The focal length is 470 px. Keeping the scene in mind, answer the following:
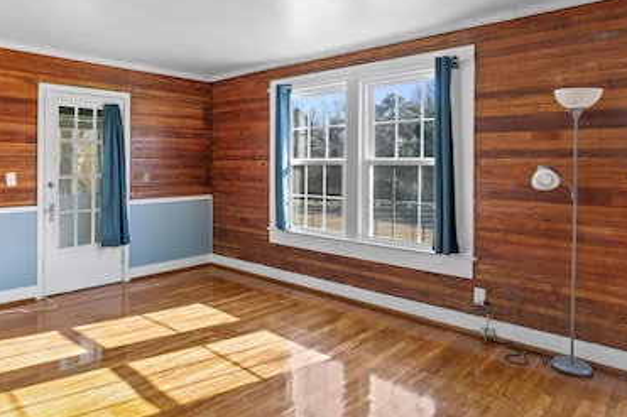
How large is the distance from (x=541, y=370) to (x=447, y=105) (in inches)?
77.1

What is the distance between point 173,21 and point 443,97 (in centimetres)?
228

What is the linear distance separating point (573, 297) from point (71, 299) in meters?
4.21

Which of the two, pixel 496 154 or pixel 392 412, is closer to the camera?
pixel 392 412

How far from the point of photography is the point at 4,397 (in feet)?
8.59

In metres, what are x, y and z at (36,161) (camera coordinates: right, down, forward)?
(-2.75, -0.46, 4.25)

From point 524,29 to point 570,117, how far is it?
73 cm

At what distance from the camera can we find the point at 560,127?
354 centimetres

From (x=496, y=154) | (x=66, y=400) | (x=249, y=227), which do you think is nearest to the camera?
(x=66, y=400)

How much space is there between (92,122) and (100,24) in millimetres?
1470

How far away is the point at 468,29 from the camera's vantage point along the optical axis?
3.87 meters

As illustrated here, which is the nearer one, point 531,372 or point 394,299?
point 531,372

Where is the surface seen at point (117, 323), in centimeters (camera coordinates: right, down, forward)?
(-167, 96, 390)

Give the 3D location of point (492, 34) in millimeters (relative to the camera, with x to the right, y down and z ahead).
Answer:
(1366, -1374, 3756)

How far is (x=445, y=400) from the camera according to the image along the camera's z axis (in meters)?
2.99

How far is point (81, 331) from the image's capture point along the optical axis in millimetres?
3662

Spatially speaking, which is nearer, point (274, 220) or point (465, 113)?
point (465, 113)

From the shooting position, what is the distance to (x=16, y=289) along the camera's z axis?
4.21 m

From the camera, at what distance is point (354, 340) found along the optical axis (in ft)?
12.6

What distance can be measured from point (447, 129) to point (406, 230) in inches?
40.5

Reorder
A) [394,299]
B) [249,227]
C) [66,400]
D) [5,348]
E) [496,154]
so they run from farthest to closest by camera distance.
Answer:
[249,227] > [394,299] > [496,154] > [5,348] > [66,400]

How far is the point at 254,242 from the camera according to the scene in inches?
221

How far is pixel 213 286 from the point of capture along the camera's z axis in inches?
203
